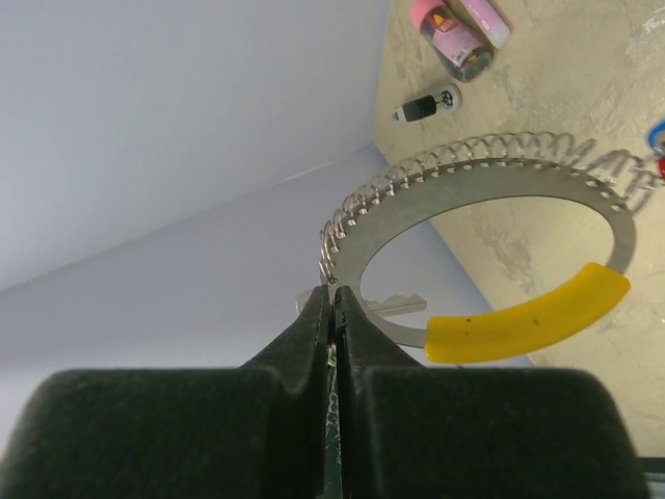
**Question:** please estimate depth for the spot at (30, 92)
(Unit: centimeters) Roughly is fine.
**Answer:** 49 centimeters

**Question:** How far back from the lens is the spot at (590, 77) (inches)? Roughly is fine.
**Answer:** 15 inches

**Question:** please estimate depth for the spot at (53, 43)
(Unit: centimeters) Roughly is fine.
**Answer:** 46 centimeters

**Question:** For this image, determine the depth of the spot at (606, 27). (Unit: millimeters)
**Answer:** 346 millimeters

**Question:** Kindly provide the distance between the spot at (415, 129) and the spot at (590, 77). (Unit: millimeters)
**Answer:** 347 millimeters

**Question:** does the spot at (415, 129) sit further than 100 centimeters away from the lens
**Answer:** no

